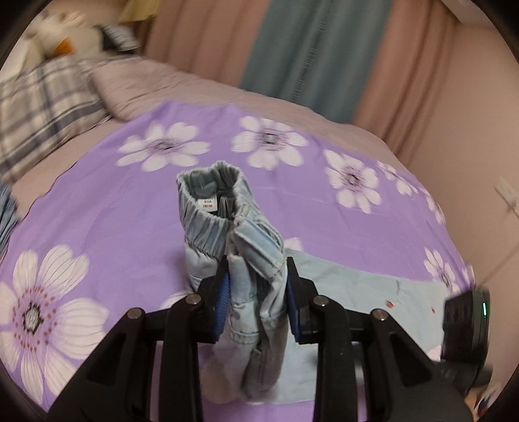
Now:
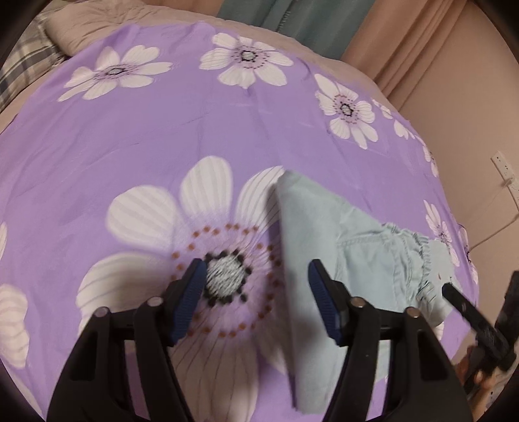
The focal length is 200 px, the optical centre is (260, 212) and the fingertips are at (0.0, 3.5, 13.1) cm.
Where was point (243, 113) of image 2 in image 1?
[269, 195]
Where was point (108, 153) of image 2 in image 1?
[174, 223]
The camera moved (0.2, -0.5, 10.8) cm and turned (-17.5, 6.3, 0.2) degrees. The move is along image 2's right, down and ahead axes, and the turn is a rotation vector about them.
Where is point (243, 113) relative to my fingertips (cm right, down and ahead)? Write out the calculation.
In image 1: (269, 195)
Lens distortion: too large to triangulate
Depth ≈ 29.3 cm
Right of the camera ≈ -2.7 cm
Down from the camera ≈ -16.1 cm
From the fingertips = (right, down, depth) - fingertips = (-2.7, -16.1, 29.3) - (0.0, 3.5, 13.1) = (-2.7, -19.6, 16.2) cm
Would the fingertips close on that exact spot? no
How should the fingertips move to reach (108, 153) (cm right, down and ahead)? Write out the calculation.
In image 1: (174, 223)
Lens distortion: too large to triangulate
Depth ≈ 16.5 cm
Right of the camera ≈ -16.7 cm
Down from the camera ≈ -6.5 cm
From the fingertips = (right, down, depth) - fingertips = (-16.7, -6.5, 16.5) - (0.0, 3.5, 13.1) = (-16.7, -10.0, 3.4) cm
Would the fingertips close on that exact spot? no
